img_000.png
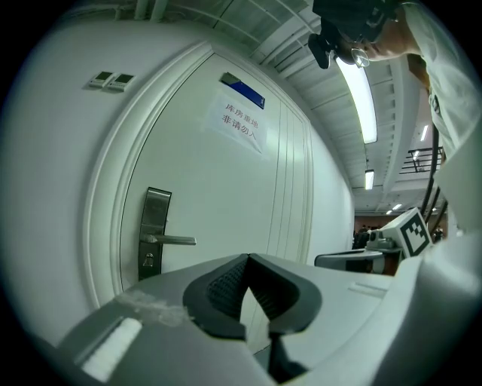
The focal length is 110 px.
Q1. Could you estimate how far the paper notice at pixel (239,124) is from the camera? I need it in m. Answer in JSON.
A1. {"result_m": 0.475}

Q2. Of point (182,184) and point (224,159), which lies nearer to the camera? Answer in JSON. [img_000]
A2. {"result": "point (182,184)"}

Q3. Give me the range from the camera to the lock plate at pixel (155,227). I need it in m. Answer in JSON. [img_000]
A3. {"result_m": 0.275}

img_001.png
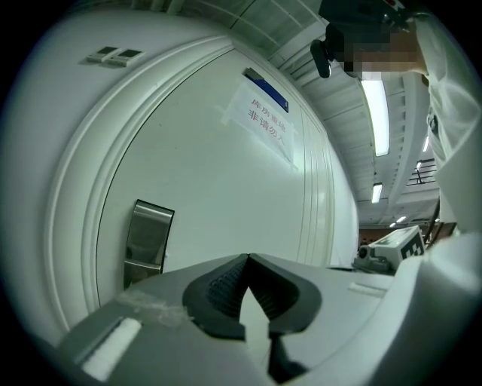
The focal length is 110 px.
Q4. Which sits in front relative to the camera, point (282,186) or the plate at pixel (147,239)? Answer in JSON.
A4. {"result": "plate at pixel (147,239)"}

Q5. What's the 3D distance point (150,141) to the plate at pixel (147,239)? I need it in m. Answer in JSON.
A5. {"result_m": 0.178}

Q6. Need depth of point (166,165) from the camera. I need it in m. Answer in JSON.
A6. {"result_m": 0.188}

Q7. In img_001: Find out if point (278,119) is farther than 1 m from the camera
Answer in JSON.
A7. {"result": false}

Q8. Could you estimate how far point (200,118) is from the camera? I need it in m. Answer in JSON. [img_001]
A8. {"result_m": 0.233}

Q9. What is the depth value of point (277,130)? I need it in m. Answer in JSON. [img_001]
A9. {"result_m": 0.408}

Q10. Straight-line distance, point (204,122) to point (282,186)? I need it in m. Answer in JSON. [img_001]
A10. {"result_m": 0.300}

